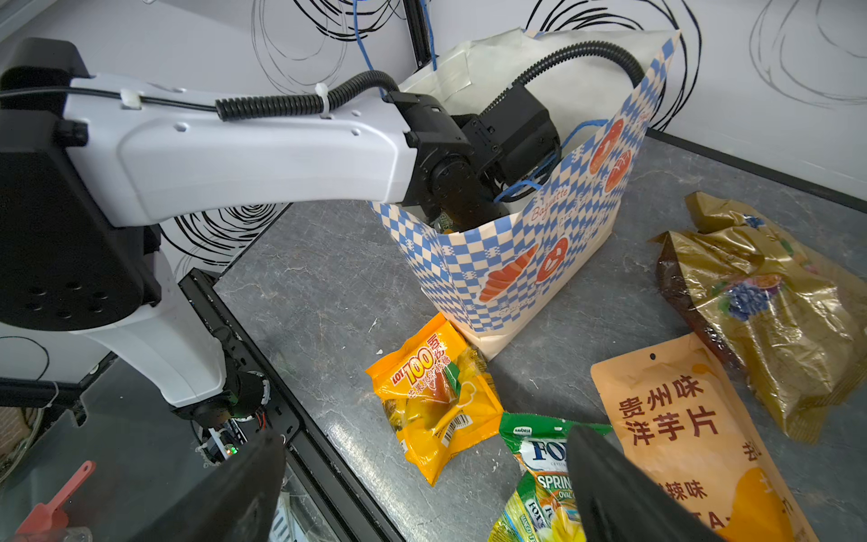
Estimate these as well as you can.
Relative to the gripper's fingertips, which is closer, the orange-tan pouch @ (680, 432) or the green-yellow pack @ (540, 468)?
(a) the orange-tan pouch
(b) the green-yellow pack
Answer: (b)
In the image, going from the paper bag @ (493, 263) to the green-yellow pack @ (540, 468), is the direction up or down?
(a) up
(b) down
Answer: (b)
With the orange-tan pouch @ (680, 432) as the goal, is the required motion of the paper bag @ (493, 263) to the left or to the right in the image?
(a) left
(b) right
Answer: (b)
